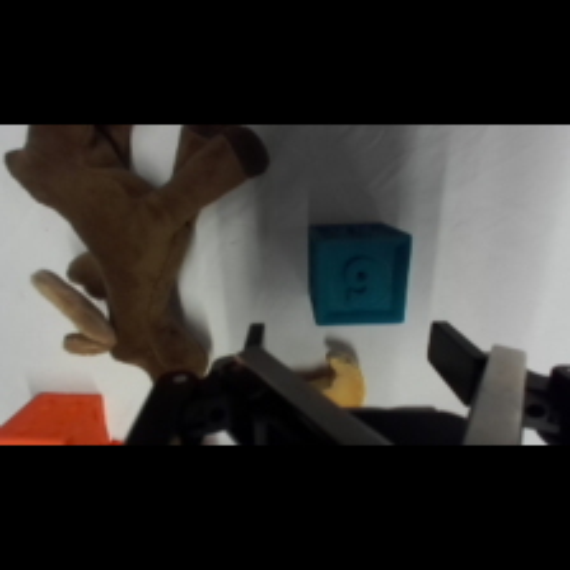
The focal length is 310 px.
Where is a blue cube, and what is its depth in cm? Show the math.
Position in the image: (360, 273)
Opposite edges: (311, 274), (408, 274)
Span in pixels = 408 - 311 = 97 px
Actual span ≈ 5.8 cm
Depth = focal length * actual span / span in pixels = 310 * 5.8 / 97 = 18.5 cm
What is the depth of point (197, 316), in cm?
24.5
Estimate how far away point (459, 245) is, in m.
0.23
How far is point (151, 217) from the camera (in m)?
0.17
